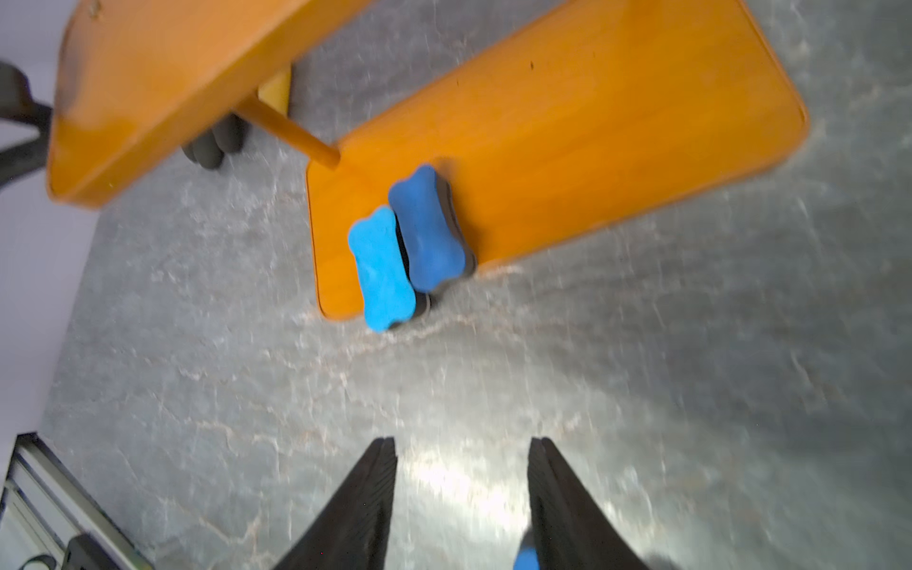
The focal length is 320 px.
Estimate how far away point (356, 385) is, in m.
0.229
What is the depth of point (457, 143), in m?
0.219
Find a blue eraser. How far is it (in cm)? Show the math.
Pixel: (441, 258)
Edges: (410, 177), (447, 281)
Apparent span = √((447 − 410)² + (281 − 177)²) = 110 px
Actual span ≈ 6.7 cm
Distance from the camera = focal length × actual span / apparent span = 320 × 6.7 / 110 = 19.5 cm
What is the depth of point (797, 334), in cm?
14.1
